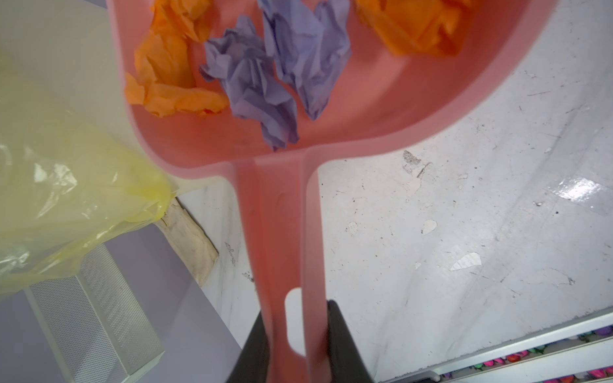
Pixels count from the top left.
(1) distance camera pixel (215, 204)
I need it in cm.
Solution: About 41.7cm.
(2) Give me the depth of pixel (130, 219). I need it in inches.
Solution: The depth is 8.5in.
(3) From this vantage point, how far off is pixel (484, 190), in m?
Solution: It's 0.208m away.
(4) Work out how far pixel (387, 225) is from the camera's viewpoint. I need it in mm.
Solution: Somewhere near 261mm.
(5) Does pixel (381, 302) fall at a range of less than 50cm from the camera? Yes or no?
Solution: yes
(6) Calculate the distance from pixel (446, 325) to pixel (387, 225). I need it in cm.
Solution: Roughly 12.2cm in a straight line.
